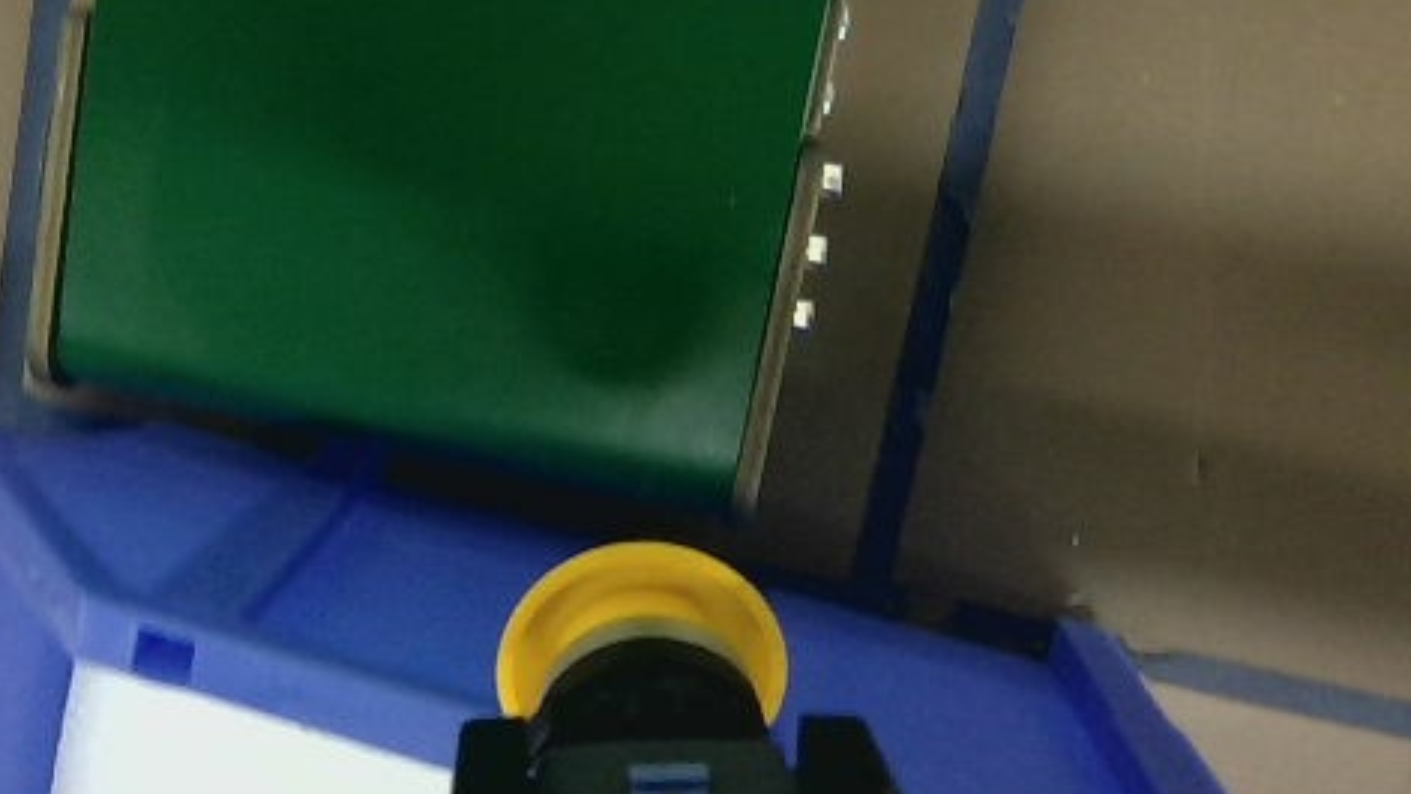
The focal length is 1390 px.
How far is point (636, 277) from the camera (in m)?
0.281
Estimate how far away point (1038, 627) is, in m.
0.358
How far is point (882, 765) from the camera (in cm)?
14.4
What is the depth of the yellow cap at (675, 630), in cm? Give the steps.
Real span ~ 3.5 cm
Edge pixels: (508, 627), (780, 633)
Span in pixels = sqrt((780 - 508)**2 + (633 - 627)**2) = 272 px
Depth = focal length * real span / span in pixels = 1390 * 3.5 / 272 = 17.9 cm
